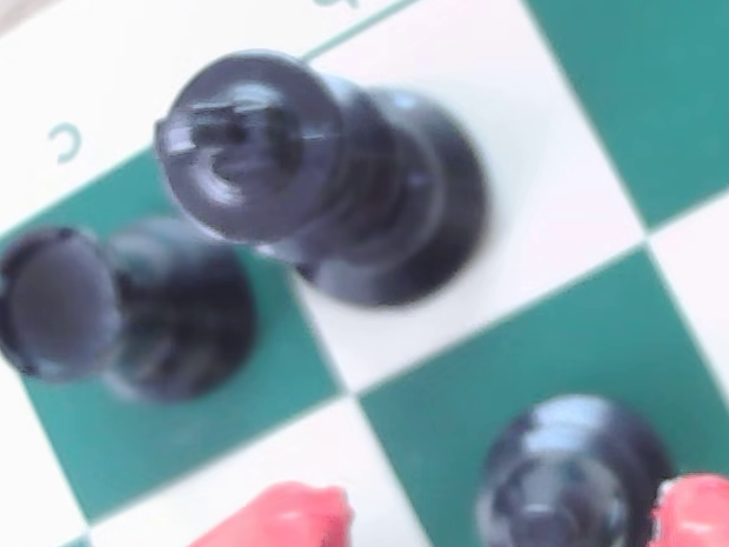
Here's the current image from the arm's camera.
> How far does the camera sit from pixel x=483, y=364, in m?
0.161 m
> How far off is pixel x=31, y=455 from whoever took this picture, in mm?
173 mm
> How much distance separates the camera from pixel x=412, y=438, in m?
0.163 m
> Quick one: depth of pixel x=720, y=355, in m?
0.155 m
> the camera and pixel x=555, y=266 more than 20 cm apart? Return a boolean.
false
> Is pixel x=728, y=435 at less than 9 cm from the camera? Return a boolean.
false
